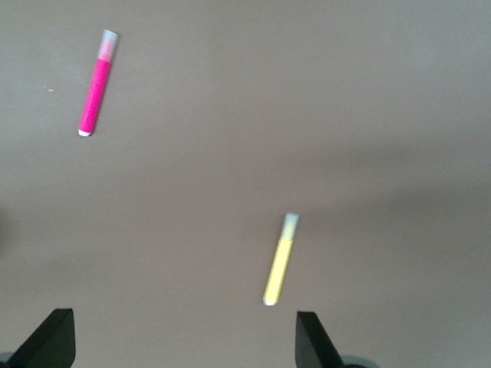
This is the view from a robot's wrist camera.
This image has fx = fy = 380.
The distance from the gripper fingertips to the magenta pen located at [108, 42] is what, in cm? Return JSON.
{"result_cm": 39.7}
